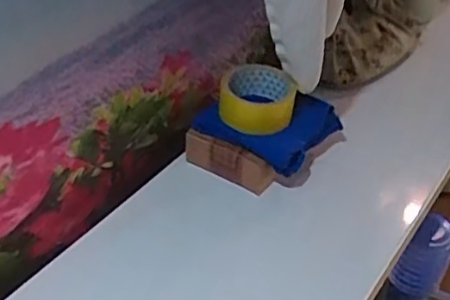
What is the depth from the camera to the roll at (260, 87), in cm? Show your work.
Edge pixels: (218, 99), (295, 99)
Real span across the line of sight ≈ 9.9 cm
Span in the image = 295 − 218 = 77 px
Focal length ≈ 610 px
Depth = focal length × real span / span in the image = 610 × 9.9 / 77 = 78.4 cm
